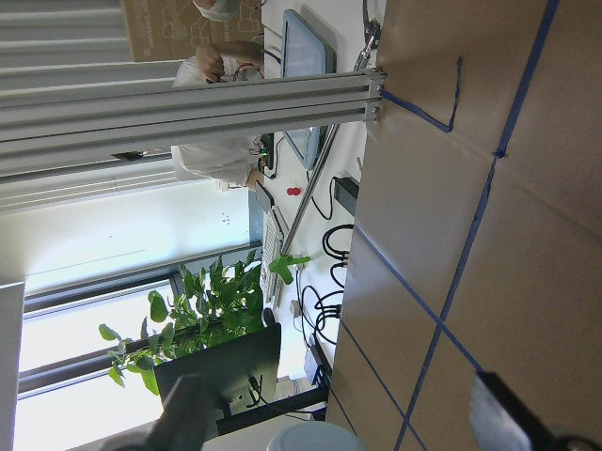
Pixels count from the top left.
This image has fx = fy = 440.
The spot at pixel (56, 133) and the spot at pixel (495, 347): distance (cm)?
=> Roughly 53.5 cm.
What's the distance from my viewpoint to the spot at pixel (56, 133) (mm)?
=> Roughly 456 mm.
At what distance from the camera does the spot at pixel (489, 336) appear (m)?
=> Roughly 0.508 m.
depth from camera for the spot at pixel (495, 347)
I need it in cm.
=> Roughly 50.2 cm.
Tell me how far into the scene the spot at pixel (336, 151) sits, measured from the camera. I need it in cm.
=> Roughly 92.0 cm.
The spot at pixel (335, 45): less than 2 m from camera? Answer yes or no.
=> Yes.
